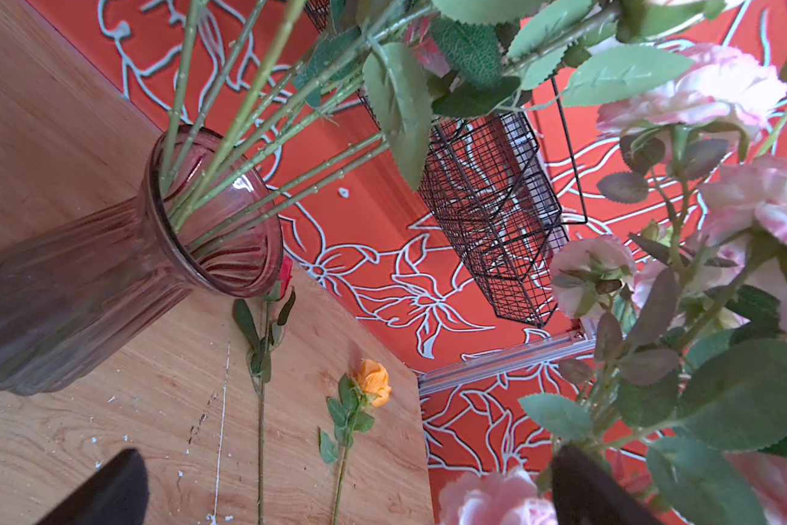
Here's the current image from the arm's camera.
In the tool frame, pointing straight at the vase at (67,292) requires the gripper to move down.
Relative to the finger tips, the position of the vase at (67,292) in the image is higher.
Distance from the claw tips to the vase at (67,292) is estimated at 21.6 cm.
